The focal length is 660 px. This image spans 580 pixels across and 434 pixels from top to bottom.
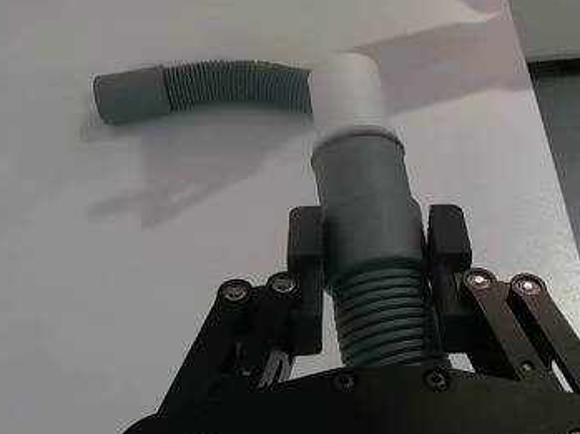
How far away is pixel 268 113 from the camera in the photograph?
34.4 cm

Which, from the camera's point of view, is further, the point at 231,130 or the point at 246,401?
the point at 231,130

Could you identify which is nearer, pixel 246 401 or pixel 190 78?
pixel 246 401

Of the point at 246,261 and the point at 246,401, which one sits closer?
the point at 246,401

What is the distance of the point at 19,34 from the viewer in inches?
15.68

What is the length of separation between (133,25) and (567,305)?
28.9 centimetres

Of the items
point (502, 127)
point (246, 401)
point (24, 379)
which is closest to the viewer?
point (246, 401)

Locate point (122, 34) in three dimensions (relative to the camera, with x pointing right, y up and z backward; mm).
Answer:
(-99, 109, -391)

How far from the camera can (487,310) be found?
14.5cm

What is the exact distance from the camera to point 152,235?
30.7 centimetres

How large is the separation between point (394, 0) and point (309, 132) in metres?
0.119

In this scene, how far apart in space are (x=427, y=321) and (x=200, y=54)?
26.2cm

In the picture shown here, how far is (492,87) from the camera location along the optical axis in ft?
1.119

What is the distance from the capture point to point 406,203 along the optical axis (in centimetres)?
17.1

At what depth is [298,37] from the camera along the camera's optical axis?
37.7 cm

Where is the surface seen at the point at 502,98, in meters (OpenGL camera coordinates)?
(0.113, 0.063, -0.335)

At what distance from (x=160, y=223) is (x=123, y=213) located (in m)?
0.019

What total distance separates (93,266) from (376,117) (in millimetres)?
170

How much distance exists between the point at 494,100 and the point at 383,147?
0.182 m

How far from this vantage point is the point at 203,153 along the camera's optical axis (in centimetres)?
33.3

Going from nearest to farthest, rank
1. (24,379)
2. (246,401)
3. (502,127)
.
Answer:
(246,401) → (24,379) → (502,127)

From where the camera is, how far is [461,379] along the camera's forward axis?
0.121m

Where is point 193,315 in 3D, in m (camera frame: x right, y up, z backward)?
(-0.040, -0.040, -0.284)
